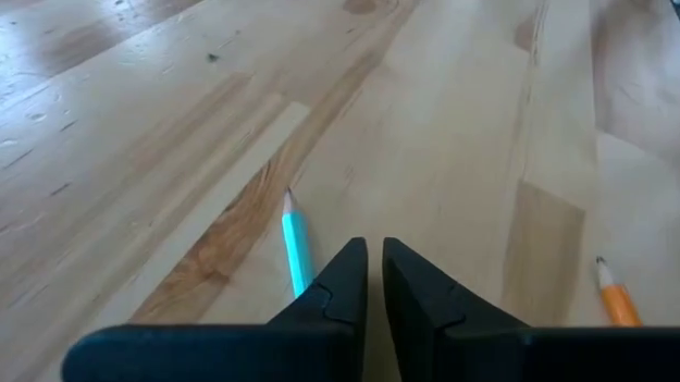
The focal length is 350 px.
**Say the depth of the spot at pixel column 522, row 318. Report lengths in inches. Just the number.**
4.4

**How do the light-blue pencil at column 293, row 242 and the spot at pixel column 465, row 21 compare, which is closer to the camera?**
light-blue pencil at column 293, row 242

**Which is more close to camera, the spot at pixel column 32, row 364 or the spot at pixel column 159, row 162?**
spot at pixel column 32, row 364

**What's the length of the vector from the light-blue pencil at column 293, row 242 to the spot at pixel column 522, row 318 (inches)? Just the number.**
3.1

**hey which is further back, the spot at pixel column 325, row 200 or the spot at pixel column 16, row 345**
spot at pixel column 325, row 200

**how far between the spot at pixel column 16, row 345 and the spot at pixel column 325, row 200
Report lengths in inches. Just the number.**
3.5

